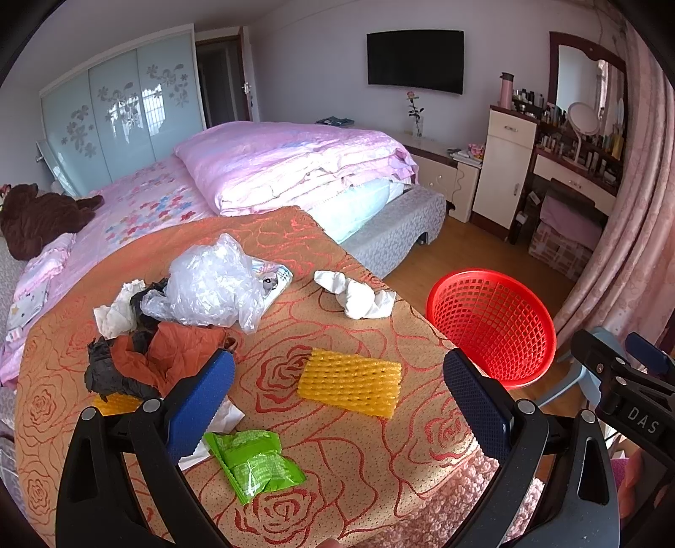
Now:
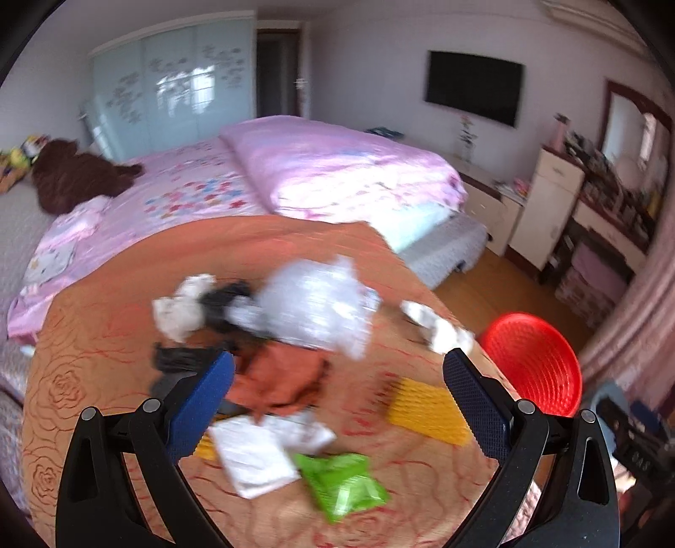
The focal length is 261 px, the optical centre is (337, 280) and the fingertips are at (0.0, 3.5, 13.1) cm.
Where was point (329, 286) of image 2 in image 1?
[215, 265]
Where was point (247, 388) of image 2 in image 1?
[148, 368]
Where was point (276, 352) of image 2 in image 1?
[170, 332]
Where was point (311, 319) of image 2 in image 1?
[202, 298]
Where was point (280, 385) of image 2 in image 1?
[176, 362]
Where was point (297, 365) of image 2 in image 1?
[193, 343]
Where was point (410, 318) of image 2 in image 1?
[324, 287]
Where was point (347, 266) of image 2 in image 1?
[233, 243]
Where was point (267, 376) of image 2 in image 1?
[163, 355]
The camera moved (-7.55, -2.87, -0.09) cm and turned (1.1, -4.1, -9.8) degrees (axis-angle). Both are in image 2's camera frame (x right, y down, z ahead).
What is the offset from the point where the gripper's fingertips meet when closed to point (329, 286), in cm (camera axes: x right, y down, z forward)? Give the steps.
Same point in image 1: (215, 265)
Lens distortion: too large to triangulate
Depth ≈ 19.8 cm
Right of the camera = (x − centre x) × depth / focal length = (329 − 337) × 19.8 / 261 = -0.6 cm
Down from the camera = (y − centre y) × depth / focal length = (286 − 280) × 19.8 / 261 = 0.5 cm
Offset = (right, down, depth) − fingertips = (-0.6, 0.5, 19.8) − (0.0, 3.5, 13.1) = (-0.6, -3.0, 6.7) cm
If I closed now, would that point be between the fingertips? no
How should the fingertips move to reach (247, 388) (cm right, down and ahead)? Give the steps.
Same point in image 1: (148, 368)
Lens distortion: too large to triangulate
Depth ≈ 15.1 cm
Right of the camera ≈ -5.8 cm
Down from the camera ≈ 7.0 cm
Offset = (right, down, depth) − fingertips = (-5.8, 7.0, 15.1) − (0.0, 3.5, 13.1) = (-5.8, 3.5, 2.0) cm
If I closed now, would that point be between the fingertips? no
